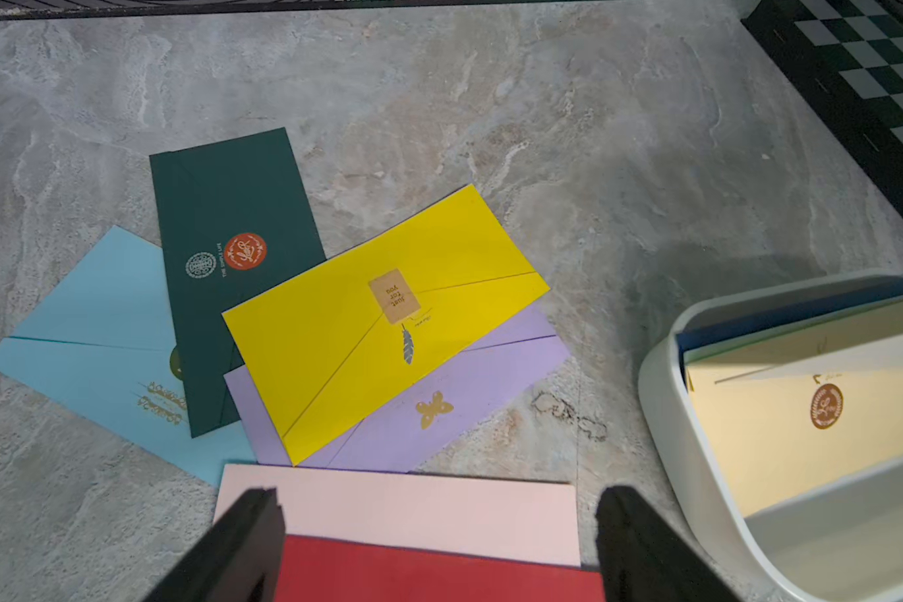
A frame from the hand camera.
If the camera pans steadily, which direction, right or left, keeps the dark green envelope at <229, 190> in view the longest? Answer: left
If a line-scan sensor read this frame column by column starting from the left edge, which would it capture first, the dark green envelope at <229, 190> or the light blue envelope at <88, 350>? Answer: the light blue envelope
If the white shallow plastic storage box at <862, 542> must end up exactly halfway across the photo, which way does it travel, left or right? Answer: left
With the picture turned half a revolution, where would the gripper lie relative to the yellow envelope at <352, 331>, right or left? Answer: left
